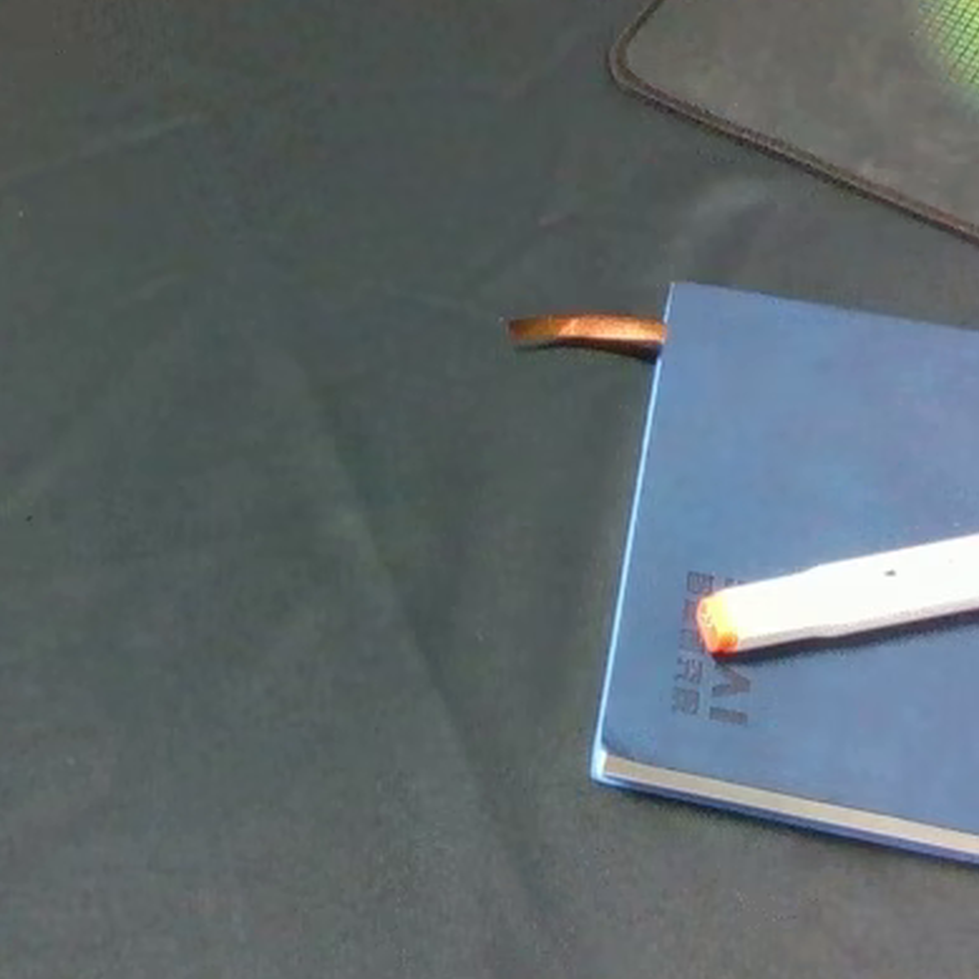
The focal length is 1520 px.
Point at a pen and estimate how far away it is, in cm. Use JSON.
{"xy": [924, 582], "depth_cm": 37.1}
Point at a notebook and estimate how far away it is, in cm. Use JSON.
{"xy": [889, 703], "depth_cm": 36.7}
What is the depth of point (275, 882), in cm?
35.4
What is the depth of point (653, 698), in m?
0.367
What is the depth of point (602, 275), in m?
0.456
